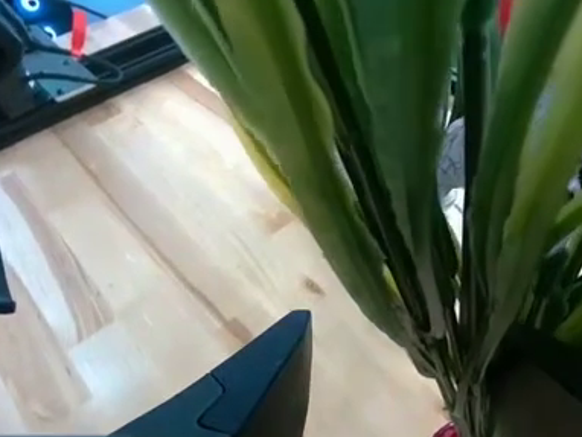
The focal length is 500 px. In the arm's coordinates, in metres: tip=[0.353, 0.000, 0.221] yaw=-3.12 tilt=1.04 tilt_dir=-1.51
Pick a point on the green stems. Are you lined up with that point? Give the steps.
Green stems: pixel (456, 347)
Where the gripper would land if it went straight down: (409, 334)
Offset right in the picture ≈ 0.009 m
Offset up in the picture ≈ -0.008 m
Picture right, in the arm's axes = (cos(yaw), sin(yaw)) = (cos(-3.12), sin(-3.12)) = (-1.000, -0.022)
Picture up, in the arm's axes = (-sin(yaw), cos(yaw)) = (0.022, -1.000)
Move = offset right · picture right + offset up · picture up = 0.009 · (-1.000, -0.022) + (-0.008) · (0.022, -1.000) = (-0.009, 0.008) m
Goal = tip + move = (0.353, 0.000) + (-0.009, 0.008) = (0.344, 0.008) m
Length of the move = √((-0.009)² + 0.008²) = 0.012 m
Lined up (within 0.02 m)? 0.012 < 0.02, so yes
